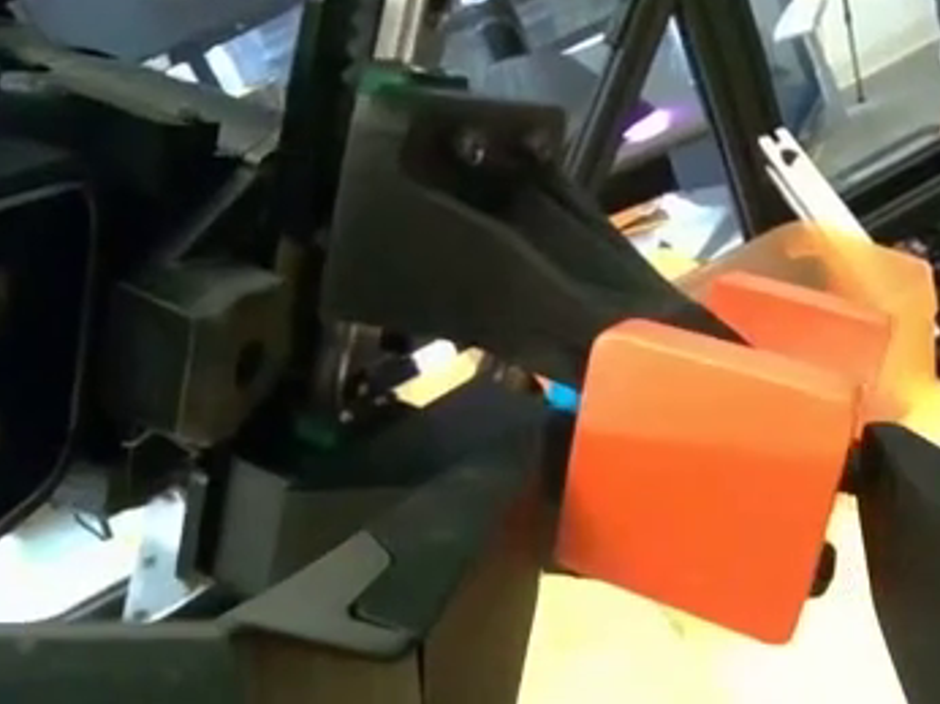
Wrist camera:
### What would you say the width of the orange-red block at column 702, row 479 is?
30 mm

